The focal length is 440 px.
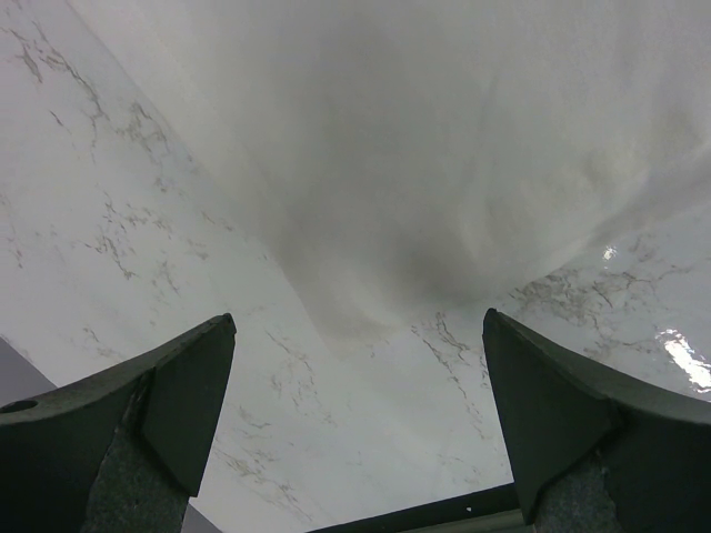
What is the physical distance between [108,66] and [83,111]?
0.089 ft

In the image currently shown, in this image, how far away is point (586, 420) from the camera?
8.1cm

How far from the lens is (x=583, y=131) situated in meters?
0.12

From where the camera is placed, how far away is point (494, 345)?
137mm

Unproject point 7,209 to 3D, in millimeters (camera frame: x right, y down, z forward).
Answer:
(-191, -32, 231)

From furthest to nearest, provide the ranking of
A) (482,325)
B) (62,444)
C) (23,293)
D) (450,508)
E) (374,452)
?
(23,293), (450,508), (374,452), (482,325), (62,444)

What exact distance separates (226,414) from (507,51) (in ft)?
0.77

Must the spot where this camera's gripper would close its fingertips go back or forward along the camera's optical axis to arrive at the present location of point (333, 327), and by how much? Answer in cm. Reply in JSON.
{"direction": "forward", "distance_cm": 4.2}

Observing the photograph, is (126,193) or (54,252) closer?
(126,193)

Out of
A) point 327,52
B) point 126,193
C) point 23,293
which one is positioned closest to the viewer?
point 327,52

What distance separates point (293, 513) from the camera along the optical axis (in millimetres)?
288

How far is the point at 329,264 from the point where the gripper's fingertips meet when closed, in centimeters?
3.5

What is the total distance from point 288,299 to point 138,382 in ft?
0.35

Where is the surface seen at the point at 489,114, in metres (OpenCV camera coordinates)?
(0.038, -0.045, 0.128)

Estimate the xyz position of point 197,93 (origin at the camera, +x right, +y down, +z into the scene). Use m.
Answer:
(-0.060, -0.064, 0.158)

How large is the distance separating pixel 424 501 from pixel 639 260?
16.9 cm

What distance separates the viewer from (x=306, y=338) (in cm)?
20.1

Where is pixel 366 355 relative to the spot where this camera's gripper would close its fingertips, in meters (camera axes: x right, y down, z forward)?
(0.003, 0.020, 0.044)

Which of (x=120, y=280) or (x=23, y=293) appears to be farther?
(x=23, y=293)

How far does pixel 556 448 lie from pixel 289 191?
0.396 feet

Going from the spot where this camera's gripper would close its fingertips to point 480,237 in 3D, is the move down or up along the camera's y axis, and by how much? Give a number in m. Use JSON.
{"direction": "up", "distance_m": 0.029}

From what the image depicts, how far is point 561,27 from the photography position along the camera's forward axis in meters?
0.11

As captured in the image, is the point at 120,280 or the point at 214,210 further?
the point at 120,280

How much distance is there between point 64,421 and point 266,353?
0.15 m

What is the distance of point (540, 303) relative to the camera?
152mm

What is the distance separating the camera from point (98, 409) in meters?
0.07

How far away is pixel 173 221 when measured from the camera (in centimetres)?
19.3
